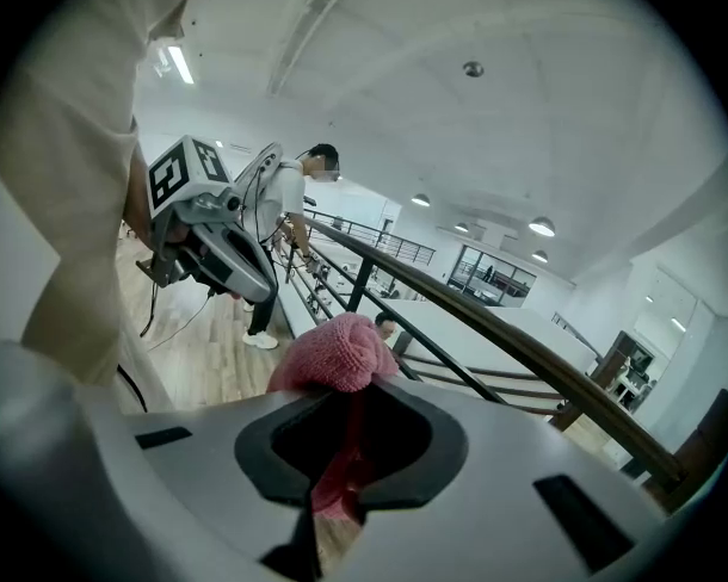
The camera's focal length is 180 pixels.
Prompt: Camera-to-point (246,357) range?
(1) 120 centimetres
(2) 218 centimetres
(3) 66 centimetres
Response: (1) 120 centimetres

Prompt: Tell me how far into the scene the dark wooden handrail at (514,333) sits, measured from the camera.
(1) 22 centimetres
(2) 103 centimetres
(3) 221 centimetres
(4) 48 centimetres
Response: (4) 48 centimetres

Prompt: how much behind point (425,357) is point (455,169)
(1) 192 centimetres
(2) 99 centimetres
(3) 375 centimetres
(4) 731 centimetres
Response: (1) 192 centimetres

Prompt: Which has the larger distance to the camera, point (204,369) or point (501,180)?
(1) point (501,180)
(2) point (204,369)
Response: (1) point (501,180)

